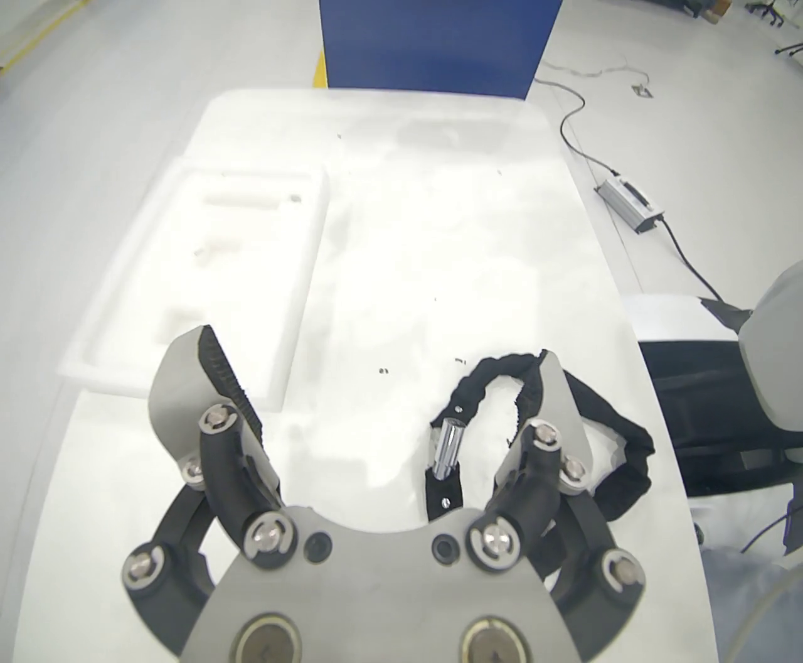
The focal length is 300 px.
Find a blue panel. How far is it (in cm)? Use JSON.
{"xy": [440, 44], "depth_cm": 51.3}
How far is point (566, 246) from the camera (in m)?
0.390
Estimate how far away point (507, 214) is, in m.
0.411
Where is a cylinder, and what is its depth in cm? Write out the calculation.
Location: (448, 449)
Endpoints: (440, 480), (455, 418)
Span in the image = sqrt((455 - 440)**2 + (480 - 418)**2) = 64 px
Actual span ~ 5.1 cm
Distance from the camera = focal length * actual span / span in the image = 300 * 5.1 / 64 = 23.9 cm
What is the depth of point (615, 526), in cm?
25.2
